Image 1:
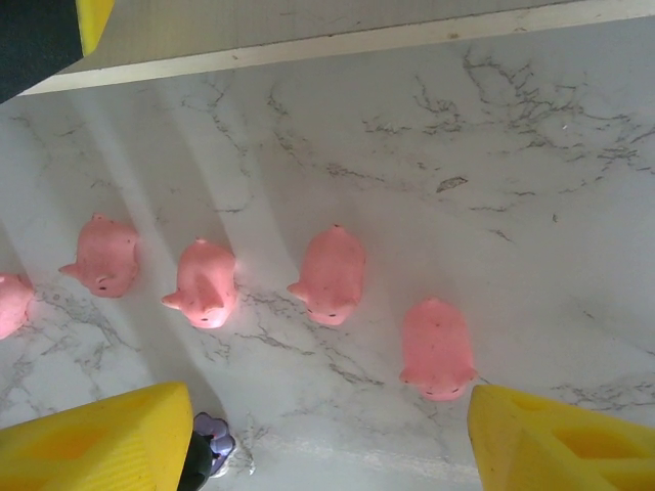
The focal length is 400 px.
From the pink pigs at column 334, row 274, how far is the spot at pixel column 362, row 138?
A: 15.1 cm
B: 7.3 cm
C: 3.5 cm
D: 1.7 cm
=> B
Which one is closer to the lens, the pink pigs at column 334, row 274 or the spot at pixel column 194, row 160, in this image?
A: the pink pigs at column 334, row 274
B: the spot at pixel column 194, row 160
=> A
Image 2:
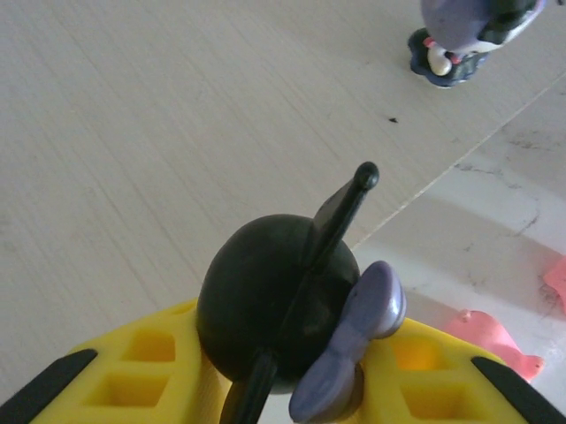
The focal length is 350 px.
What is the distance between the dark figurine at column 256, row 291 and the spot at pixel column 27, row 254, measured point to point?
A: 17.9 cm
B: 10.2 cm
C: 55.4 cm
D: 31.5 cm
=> B
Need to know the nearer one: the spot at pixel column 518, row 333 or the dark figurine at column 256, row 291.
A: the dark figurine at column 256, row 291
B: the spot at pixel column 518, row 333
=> A
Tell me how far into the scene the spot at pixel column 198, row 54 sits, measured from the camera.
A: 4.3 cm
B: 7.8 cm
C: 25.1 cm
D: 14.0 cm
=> D
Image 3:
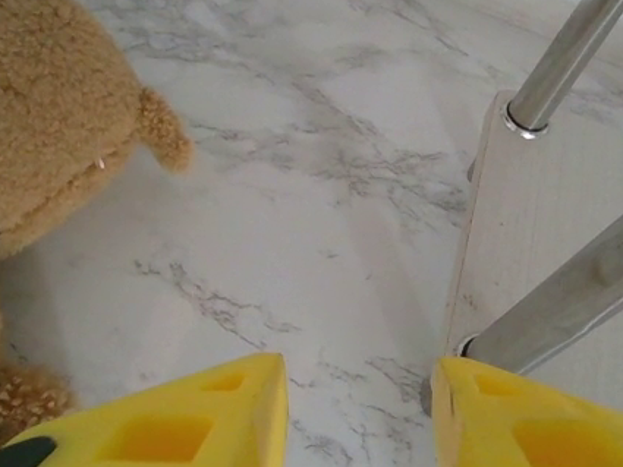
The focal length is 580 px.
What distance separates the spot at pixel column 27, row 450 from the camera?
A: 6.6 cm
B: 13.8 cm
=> A
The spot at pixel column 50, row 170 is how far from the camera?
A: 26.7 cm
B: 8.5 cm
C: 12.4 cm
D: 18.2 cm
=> A
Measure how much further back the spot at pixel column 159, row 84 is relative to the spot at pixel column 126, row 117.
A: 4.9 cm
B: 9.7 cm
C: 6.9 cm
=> B
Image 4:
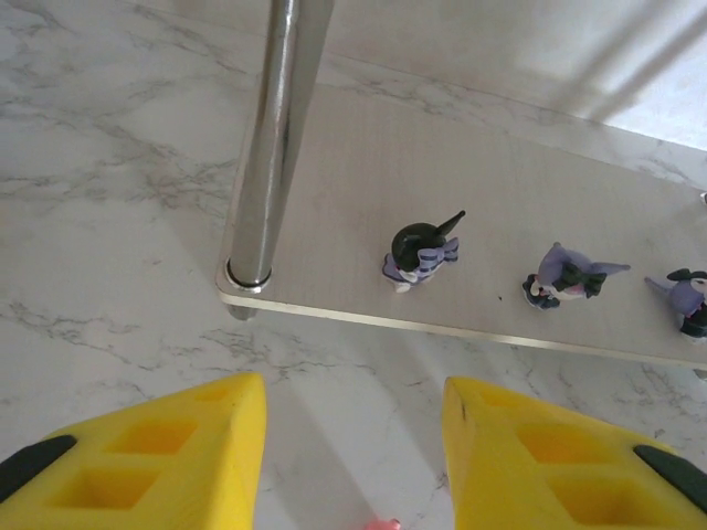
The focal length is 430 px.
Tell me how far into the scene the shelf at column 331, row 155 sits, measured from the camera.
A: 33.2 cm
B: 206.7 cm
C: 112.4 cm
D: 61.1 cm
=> A
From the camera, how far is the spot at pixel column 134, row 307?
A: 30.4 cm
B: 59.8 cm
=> A
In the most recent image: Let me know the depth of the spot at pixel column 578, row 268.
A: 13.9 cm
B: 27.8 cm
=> B
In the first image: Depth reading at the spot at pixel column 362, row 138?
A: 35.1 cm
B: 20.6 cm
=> B
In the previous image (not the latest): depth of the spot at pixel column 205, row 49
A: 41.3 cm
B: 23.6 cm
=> A
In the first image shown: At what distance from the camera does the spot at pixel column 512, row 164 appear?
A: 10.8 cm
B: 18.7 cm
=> B
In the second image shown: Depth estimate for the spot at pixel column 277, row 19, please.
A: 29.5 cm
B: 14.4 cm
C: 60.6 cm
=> B
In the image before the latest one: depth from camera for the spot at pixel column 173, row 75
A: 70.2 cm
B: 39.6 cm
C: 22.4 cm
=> B
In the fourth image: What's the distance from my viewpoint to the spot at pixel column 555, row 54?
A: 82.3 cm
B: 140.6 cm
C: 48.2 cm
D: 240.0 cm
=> C
